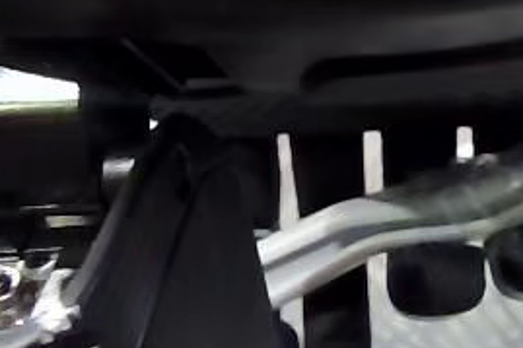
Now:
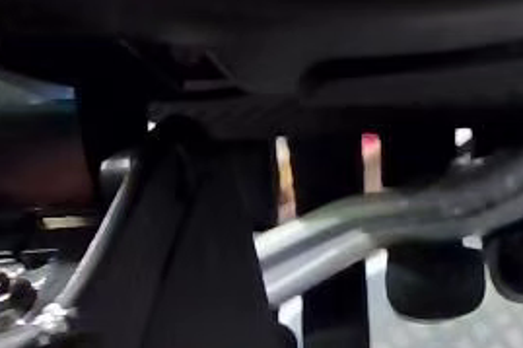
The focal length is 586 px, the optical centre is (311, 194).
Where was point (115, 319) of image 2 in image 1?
on the gripper
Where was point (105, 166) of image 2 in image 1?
on the gripper
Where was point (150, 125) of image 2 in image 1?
on the gripper
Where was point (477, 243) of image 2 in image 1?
on the gripper
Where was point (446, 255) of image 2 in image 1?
on the gripper
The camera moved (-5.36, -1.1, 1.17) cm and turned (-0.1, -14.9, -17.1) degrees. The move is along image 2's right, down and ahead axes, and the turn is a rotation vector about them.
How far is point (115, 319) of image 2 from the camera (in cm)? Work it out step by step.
In image 1: it moves with the camera, so can't triangulate
Depth by eye ~ 5.0 cm
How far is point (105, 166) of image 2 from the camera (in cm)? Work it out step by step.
In image 1: it moves with the camera, so can't triangulate
Depth by eye ~ 5.7 cm
